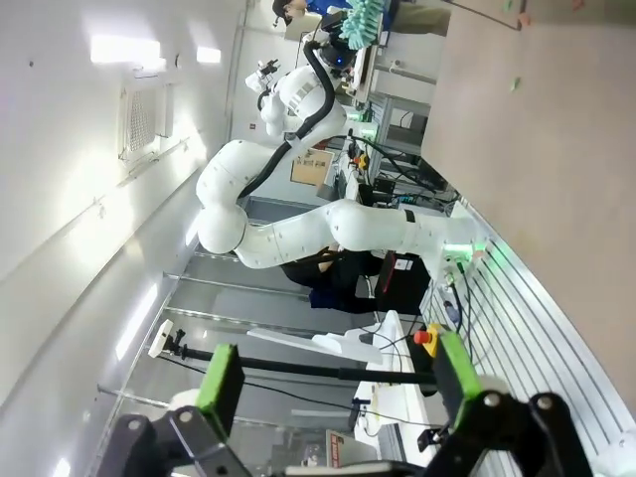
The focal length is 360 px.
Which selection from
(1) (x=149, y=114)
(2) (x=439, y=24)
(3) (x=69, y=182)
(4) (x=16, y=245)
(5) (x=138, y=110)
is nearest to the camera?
(4) (x=16, y=245)

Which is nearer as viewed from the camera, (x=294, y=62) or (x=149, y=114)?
(x=149, y=114)

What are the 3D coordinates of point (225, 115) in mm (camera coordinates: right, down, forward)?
(-1542, -2153, 5530)

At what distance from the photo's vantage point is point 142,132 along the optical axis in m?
2.75

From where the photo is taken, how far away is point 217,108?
16.390 ft

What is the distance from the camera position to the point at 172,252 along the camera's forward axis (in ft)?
13.45

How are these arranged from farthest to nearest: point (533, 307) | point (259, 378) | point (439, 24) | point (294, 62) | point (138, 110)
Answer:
point (294, 62) → point (259, 378) → point (138, 110) → point (439, 24) → point (533, 307)

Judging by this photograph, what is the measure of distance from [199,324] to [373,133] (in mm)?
2709

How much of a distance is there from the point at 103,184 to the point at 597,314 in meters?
2.79

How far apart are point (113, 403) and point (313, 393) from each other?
6.261 feet

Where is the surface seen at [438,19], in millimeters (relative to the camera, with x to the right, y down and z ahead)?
(861, -1614, 2093)

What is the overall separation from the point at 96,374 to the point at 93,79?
2.19 metres

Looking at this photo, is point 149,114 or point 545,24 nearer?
point 545,24

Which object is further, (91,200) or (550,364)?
(91,200)

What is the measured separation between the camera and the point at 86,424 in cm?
207.3

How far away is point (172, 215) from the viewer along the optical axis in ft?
12.91

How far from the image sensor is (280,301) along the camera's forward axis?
13.785 ft

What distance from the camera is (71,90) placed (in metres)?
1.64

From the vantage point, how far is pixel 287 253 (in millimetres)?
882

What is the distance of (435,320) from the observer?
3.478ft

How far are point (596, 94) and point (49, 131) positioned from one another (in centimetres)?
227.6

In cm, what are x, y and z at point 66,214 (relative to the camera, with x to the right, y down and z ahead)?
(-159.0, -19.8, 185.9)

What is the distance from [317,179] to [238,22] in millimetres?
3610
